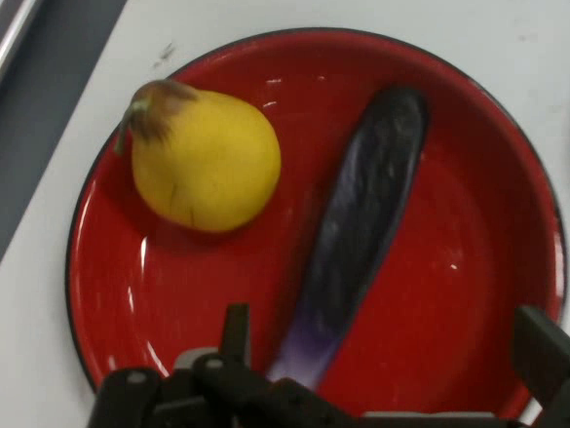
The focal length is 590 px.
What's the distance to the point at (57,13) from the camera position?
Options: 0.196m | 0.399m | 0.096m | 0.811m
0.399m
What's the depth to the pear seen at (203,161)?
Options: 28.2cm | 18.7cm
28.2cm
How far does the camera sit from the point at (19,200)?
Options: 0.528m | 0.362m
0.362m
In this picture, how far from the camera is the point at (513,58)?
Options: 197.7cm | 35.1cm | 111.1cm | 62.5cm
35.1cm
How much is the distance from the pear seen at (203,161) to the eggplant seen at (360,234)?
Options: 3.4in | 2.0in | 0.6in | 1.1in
3.4in
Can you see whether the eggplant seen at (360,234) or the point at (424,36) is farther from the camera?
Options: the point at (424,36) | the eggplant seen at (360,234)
the point at (424,36)
